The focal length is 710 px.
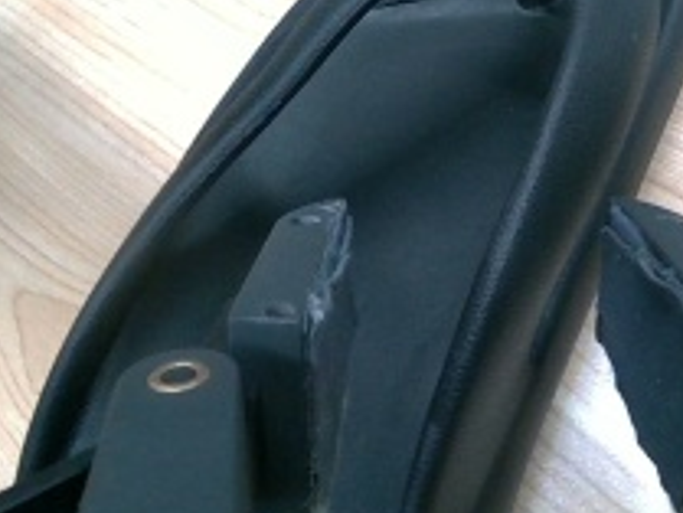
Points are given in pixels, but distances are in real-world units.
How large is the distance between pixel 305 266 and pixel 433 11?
0.133 metres

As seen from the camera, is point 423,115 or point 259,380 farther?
point 423,115

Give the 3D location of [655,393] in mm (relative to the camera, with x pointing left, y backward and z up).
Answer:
(-37, -80, -16)

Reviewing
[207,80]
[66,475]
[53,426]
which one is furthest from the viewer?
[207,80]

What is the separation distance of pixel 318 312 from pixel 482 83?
0.120m

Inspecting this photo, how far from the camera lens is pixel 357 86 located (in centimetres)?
19.0

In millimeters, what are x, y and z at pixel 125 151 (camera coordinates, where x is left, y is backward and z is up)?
(68, -233, 34)

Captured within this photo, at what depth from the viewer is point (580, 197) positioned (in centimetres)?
9.9

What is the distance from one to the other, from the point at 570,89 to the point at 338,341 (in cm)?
5.0

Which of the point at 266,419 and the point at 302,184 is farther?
the point at 302,184

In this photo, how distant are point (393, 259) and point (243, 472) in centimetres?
11.1

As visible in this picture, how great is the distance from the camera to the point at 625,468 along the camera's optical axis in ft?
0.463

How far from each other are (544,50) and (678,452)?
0.404 ft

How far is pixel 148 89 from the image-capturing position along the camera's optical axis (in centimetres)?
24.4

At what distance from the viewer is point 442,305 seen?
15.8 cm

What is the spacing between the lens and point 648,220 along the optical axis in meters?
0.088

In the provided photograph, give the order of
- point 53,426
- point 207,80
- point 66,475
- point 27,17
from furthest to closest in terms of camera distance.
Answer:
point 27,17 → point 207,80 → point 53,426 → point 66,475

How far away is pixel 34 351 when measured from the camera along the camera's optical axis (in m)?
0.206

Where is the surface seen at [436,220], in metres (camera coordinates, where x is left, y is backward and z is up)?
(-0.023, -0.168, 0.009)

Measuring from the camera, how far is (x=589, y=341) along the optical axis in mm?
155

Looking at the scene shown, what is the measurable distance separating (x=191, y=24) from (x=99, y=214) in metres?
0.079

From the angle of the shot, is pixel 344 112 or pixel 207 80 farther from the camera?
pixel 207 80

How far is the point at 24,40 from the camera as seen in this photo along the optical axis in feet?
0.917
